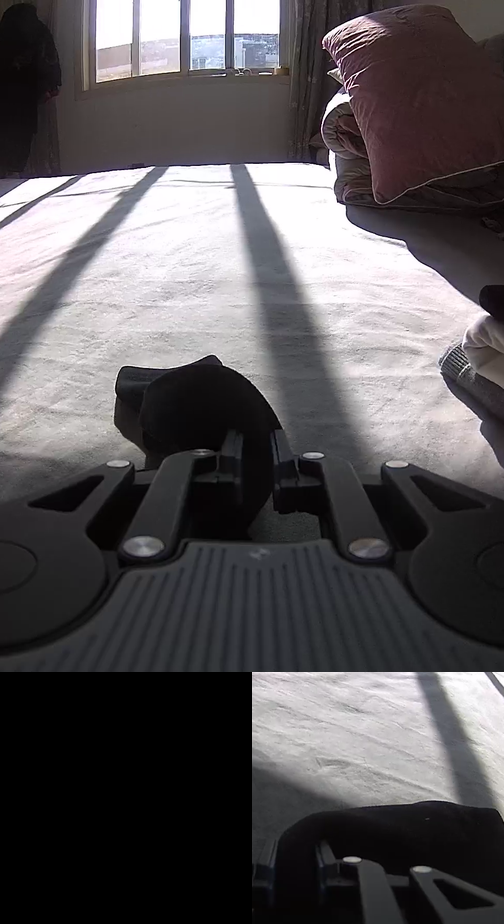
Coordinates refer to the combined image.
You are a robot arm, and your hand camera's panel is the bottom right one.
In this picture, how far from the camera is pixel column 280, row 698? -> Looks like 32.6 cm.
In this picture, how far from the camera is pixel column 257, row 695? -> Looks like 31.3 cm.
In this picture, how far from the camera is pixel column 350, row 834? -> Looks like 15.8 cm.
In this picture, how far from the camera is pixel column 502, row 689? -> Looks like 87.0 cm.
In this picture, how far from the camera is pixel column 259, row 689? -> Looks like 32.2 cm.
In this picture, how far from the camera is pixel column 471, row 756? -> Looks like 41.4 cm.
